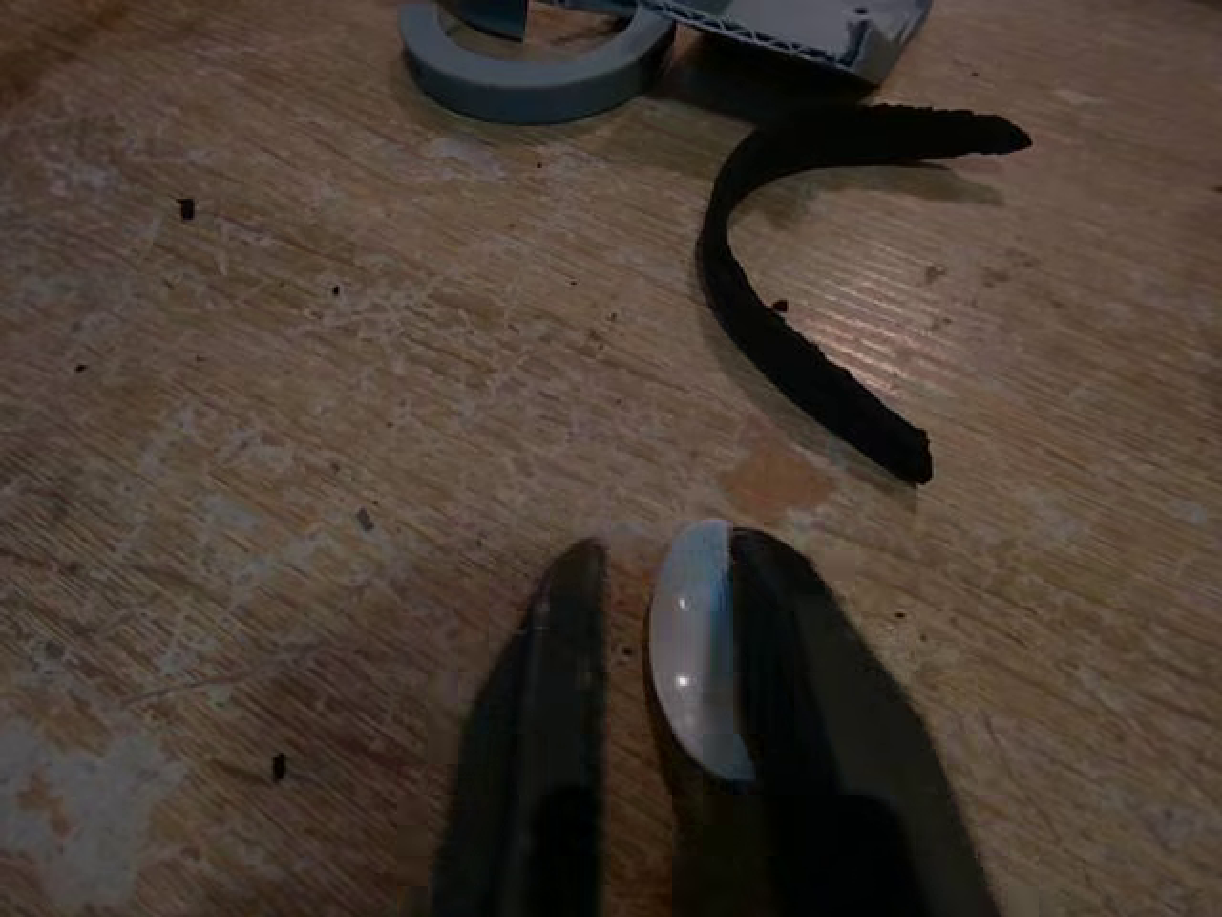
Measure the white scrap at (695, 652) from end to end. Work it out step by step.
Physical span: about 3.3 cm
Opposite edges: (684, 529), (706, 769)
Span in pixels = sqrt((706 - 684)^2 + (769 - 529)^2) = 241 px
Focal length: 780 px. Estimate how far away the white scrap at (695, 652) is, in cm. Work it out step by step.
Depth = focal length * physical span / span in pixels = 780 * 3.3 / 241 = 10.7 cm
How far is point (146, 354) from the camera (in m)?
0.137
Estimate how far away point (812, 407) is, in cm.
12.8
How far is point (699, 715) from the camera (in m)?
0.095
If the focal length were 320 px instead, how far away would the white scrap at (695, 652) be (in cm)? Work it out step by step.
Depth = focal length * physical span / span in pixels = 320 * 3.3 / 241 = 4.4 cm
